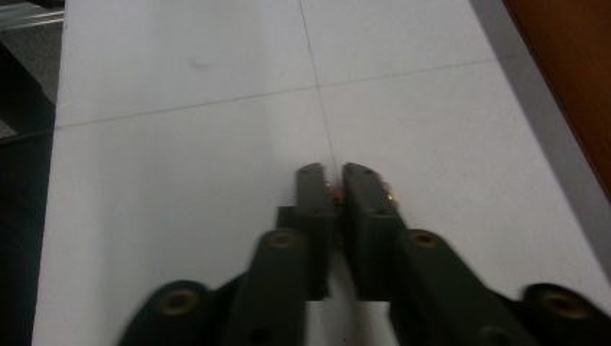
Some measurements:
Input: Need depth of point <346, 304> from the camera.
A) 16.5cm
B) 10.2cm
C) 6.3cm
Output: B) 10.2cm
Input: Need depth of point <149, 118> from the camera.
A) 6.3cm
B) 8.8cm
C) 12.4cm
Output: C) 12.4cm
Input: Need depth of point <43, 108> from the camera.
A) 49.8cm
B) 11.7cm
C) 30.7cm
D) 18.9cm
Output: C) 30.7cm
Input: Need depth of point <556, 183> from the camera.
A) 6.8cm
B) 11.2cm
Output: B) 11.2cm
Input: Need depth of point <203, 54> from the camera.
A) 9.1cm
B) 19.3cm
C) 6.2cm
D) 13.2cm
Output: D) 13.2cm
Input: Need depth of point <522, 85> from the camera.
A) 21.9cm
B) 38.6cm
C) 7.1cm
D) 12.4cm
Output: D) 12.4cm
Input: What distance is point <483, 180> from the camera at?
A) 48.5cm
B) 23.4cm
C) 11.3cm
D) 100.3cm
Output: C) 11.3cm
